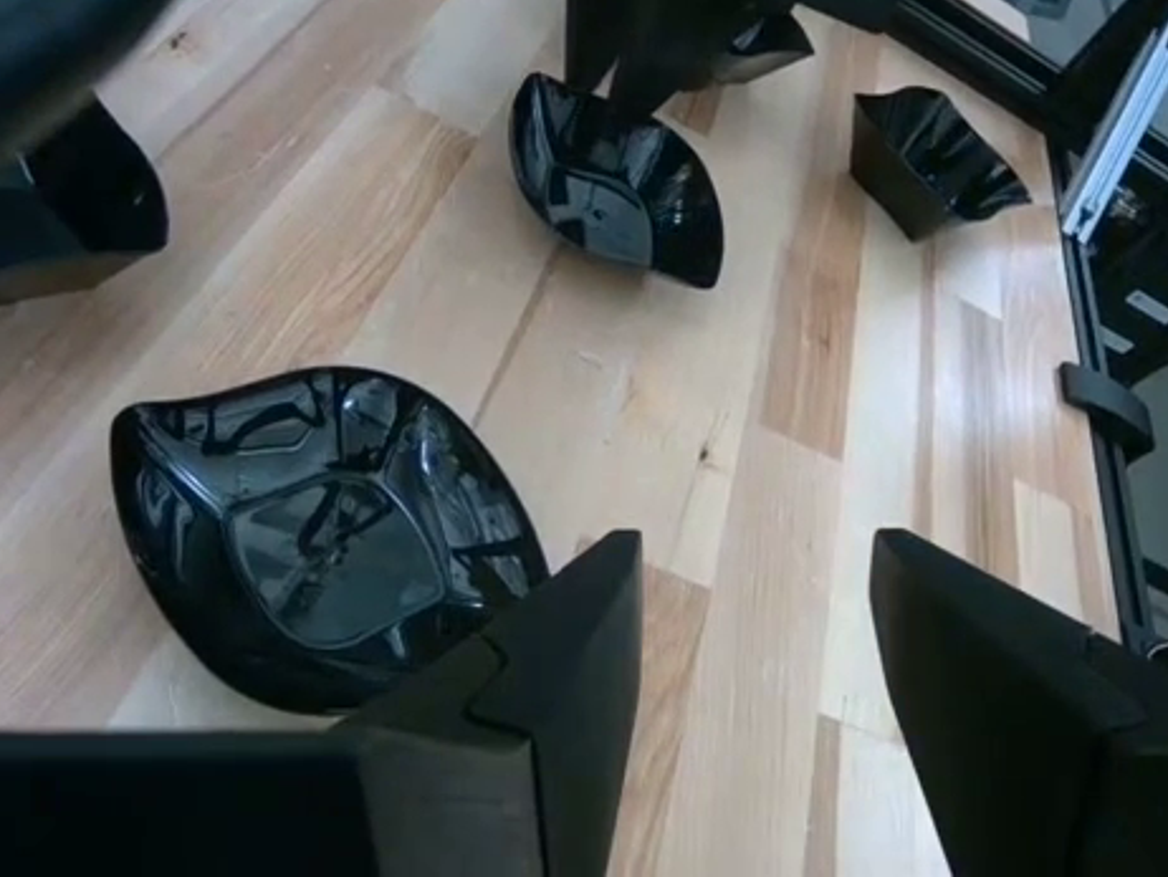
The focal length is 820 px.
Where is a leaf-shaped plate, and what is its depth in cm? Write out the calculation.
Pixel: (317, 537)
Opposite edges: (159, 608), (462, 419)
Apparent size = sqrt((462 - 159)^2 + (608 - 419)^2) = 357 px
True size: about 8.1 cm
Depth = focal length * true size / apparent size = 820 * 8.1 / 357 = 18.6 cm
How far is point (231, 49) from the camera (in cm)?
29.2
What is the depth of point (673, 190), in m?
0.32
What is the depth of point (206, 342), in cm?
23.2
